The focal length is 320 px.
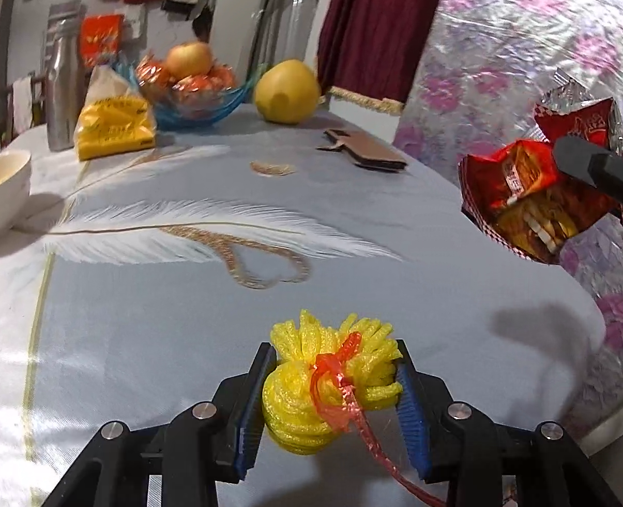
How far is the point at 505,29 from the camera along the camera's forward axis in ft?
1.469

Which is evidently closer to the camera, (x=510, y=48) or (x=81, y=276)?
(x=81, y=276)

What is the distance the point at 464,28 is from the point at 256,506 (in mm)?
837

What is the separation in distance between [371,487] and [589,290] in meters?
0.531

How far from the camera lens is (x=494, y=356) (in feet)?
0.666

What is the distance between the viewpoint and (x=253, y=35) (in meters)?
1.902

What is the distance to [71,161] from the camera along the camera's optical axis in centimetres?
34.4

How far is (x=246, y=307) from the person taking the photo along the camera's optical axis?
20.6cm

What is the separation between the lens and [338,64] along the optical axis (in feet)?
3.327

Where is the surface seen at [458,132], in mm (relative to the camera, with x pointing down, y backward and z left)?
(-274, -620, -322)

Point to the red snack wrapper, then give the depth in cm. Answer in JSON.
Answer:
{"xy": [534, 197], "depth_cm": 12.9}

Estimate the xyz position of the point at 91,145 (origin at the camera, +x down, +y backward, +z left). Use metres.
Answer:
(-0.151, -0.344, 0.303)

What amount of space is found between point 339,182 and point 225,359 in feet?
0.934

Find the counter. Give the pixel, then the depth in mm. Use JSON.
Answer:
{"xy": [177, 301], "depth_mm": 198}

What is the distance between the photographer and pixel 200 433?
6.6 centimetres

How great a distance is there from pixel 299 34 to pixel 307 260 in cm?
152.3

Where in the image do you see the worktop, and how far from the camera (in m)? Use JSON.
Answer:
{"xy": [125, 301], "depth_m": 0.187}

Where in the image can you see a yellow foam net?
[327, 389]

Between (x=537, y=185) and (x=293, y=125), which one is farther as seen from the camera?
(x=293, y=125)

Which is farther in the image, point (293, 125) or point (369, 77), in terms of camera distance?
point (369, 77)

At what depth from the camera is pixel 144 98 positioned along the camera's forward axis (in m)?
0.412
